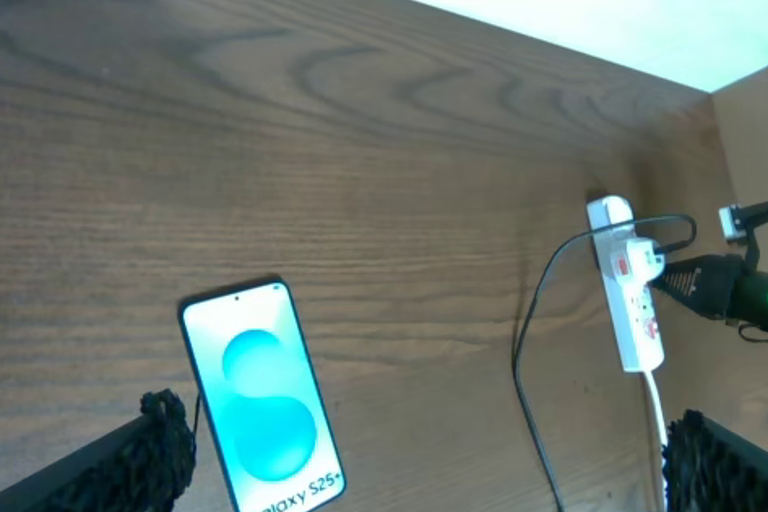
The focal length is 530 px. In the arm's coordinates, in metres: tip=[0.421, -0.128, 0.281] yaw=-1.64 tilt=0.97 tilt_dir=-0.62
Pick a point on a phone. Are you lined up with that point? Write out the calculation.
Phone: pixel (239, 321)
Going straight down, the gripper lands at: (138, 431)
Offset right in the image ~ 0.048 m
Offset up in the image ~ 0.071 m
Image right, in the arm's axes = (cos(yaw), sin(yaw)) = (cos(-1.64), sin(-1.64)) = (-0.069, -0.998)
Image up, in the arm's axes = (-sin(yaw), cos(yaw)) = (0.998, -0.069)
Move = offset right * image right + offset up * image up = 0.048 * (-0.069, -0.998) + 0.071 * (0.998, -0.069) = (0.068, -0.053) m
Target = tip + move = (0.421, -0.128) + (0.068, -0.053) = (0.489, -0.181) m
Length of the move = sqrt(0.068**2 + (-0.053)**2) = 0.086 m
Lined up (within 0.02 m)? 0.086 >= 0.02, so no
